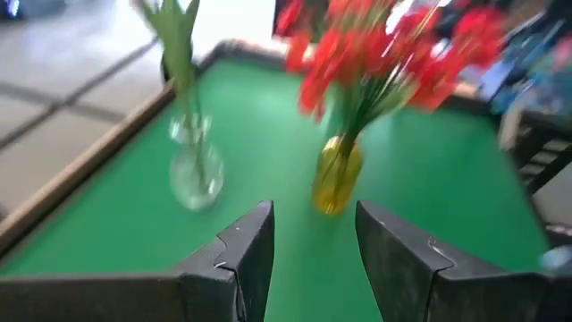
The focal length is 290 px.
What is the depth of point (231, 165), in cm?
50.3
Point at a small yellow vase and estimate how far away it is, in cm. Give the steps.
Pixel: (338, 165)
Edge pixels: (317, 170), (355, 182)
Span in the image = √((355 − 317)² + (182 − 170)²) = 40 px
Physical span ≈ 5.9 cm
Distance from the camera = focal length × physical span / span in the image = 290 × 5.9 / 40 = 42.8 cm
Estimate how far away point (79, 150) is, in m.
1.594
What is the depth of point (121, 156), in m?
0.486
